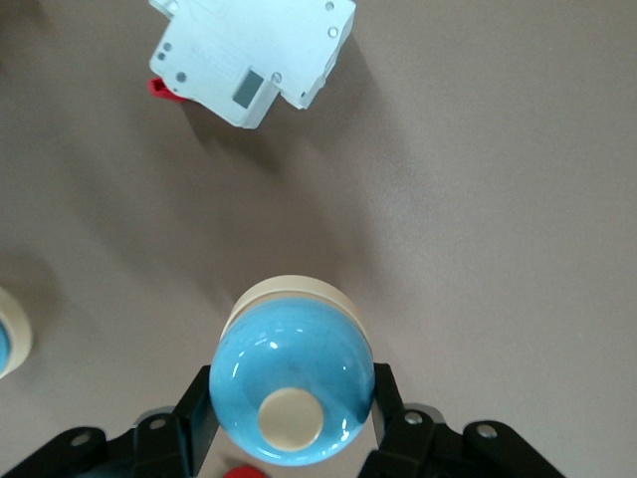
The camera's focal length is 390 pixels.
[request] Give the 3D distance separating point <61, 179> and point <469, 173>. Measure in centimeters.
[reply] 21.2 cm.
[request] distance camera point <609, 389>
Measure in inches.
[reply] 8.8 in.
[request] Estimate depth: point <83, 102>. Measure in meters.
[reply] 0.191 m.
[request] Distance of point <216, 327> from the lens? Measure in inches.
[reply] 8.6 in.
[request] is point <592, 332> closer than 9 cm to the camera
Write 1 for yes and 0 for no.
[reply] 0
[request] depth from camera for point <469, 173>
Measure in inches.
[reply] 7.7 in.
